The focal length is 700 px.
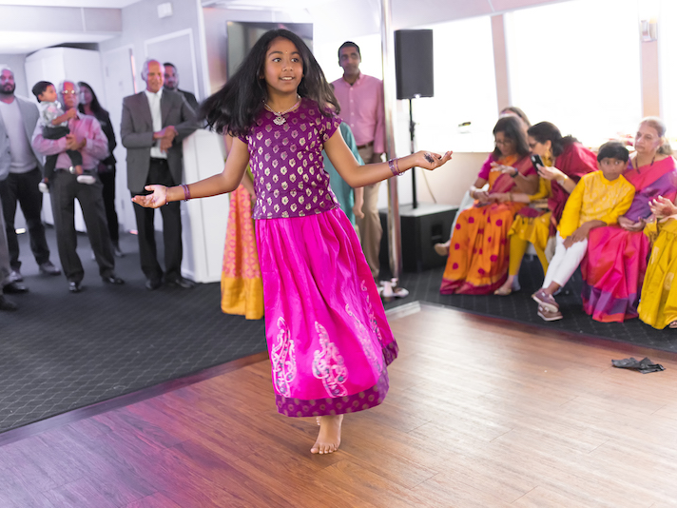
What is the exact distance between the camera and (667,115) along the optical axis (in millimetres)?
5070

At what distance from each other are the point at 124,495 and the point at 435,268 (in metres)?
3.51

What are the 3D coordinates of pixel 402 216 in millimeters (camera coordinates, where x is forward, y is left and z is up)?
(5350, -491, 288)

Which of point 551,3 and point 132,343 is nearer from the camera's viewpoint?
point 132,343

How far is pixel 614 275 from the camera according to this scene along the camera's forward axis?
389 centimetres

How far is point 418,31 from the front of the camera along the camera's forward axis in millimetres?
5266

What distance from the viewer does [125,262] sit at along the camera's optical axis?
246 inches

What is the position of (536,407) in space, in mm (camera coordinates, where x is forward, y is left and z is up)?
(2811, -794, -615)

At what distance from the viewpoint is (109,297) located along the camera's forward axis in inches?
199

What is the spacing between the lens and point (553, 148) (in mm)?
4429

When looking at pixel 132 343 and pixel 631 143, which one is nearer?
pixel 132 343

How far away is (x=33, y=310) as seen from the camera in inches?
186

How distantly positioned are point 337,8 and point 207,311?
2.28 metres

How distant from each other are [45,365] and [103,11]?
3721 millimetres

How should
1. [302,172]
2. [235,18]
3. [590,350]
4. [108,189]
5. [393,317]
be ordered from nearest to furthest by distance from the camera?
[302,172], [590,350], [393,317], [235,18], [108,189]

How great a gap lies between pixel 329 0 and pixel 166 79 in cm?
132

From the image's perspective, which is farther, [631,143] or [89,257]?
[89,257]

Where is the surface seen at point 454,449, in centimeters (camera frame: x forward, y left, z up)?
(249, -41, -70)

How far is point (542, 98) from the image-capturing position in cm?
600

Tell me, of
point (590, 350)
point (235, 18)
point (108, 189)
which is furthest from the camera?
point (108, 189)

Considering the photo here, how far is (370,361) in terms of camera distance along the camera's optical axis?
2381 mm

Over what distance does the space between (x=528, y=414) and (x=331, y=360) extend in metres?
0.91

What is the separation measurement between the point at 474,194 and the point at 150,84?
2433mm
